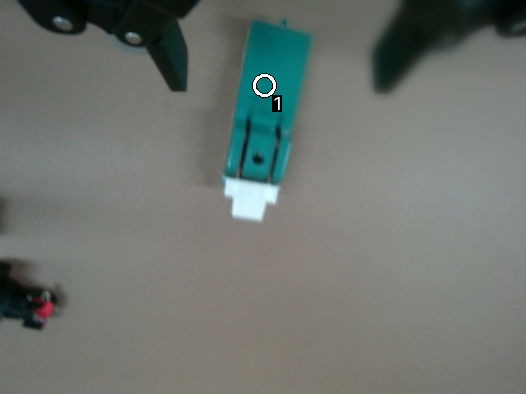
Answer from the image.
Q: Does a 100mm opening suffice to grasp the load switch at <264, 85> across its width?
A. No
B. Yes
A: B.
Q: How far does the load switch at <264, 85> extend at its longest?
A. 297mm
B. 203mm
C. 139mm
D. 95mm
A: C.
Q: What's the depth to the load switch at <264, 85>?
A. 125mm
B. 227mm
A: B.
